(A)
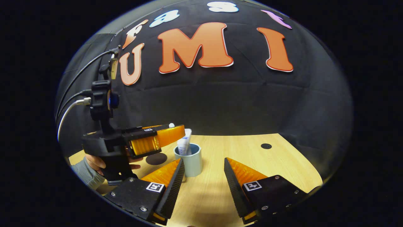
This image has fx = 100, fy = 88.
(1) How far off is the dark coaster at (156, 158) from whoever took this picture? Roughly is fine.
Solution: The depth is 324 mm.
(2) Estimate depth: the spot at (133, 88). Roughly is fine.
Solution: Looks like 532 mm.
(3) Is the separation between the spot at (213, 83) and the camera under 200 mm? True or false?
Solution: false
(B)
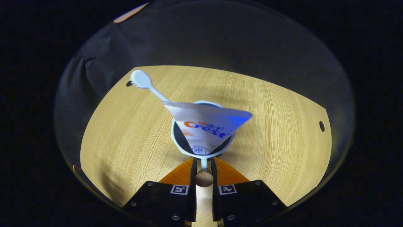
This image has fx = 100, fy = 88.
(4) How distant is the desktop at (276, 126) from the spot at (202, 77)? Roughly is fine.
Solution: 290 mm
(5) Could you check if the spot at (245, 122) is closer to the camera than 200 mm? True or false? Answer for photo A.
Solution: false
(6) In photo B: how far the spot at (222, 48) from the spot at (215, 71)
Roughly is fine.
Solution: Looks like 110 mm.
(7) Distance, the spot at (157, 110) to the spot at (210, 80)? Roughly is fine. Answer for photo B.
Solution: I get 197 mm.
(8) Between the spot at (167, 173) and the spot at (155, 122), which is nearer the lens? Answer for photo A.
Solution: The spot at (167, 173) sits closer.
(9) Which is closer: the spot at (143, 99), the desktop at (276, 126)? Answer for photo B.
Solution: The desktop at (276, 126) is closest.
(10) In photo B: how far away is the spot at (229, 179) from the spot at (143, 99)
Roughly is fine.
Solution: Somewhere around 322 mm.
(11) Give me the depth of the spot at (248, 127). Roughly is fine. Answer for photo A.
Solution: I'd say 491 mm.
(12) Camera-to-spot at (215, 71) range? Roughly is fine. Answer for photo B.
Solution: Approximately 339 mm.
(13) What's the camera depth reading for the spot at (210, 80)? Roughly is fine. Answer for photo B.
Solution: It's roughly 315 mm from the lens.
